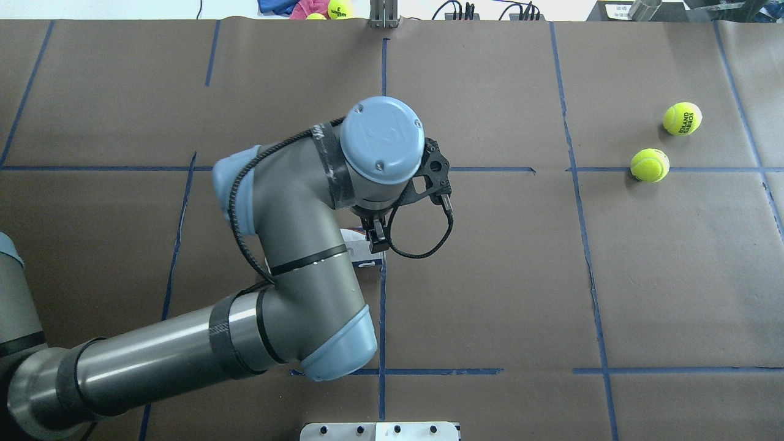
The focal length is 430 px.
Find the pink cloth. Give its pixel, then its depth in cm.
(304, 8), 116.0 cm
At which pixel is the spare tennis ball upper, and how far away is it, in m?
(337, 9), 1.124 m
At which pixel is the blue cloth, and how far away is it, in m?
(283, 7), 1.171 m
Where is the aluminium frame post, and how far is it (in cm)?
(383, 13), 99.0 cm
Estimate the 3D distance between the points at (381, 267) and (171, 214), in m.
0.43
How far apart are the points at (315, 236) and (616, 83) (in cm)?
89.3
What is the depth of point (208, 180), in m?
0.89
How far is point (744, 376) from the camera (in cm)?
76.1
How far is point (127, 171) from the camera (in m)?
0.89
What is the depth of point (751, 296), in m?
0.81
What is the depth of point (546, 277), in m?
0.82
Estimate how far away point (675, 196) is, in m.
0.88
